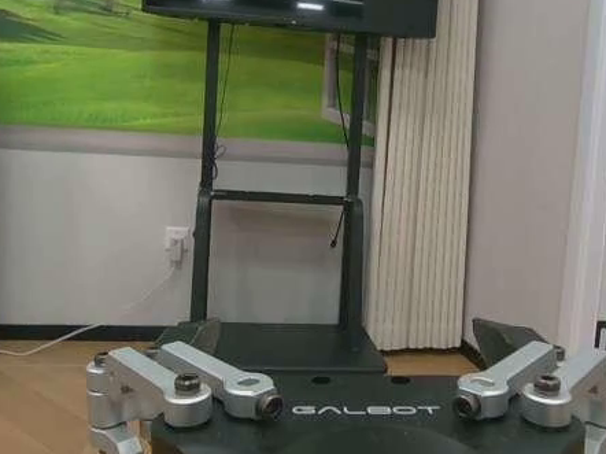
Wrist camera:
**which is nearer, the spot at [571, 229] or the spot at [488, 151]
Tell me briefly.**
the spot at [571, 229]

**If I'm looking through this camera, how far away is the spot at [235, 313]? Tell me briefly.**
209cm from the camera.

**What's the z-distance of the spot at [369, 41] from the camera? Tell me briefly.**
Roughly 198cm.

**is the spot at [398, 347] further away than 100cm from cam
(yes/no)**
Yes.

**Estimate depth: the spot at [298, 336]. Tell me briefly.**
Looks like 193cm.

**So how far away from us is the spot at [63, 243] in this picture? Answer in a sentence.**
It's 197cm away.

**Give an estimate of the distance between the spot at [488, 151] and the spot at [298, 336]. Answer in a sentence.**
It's about 95cm.

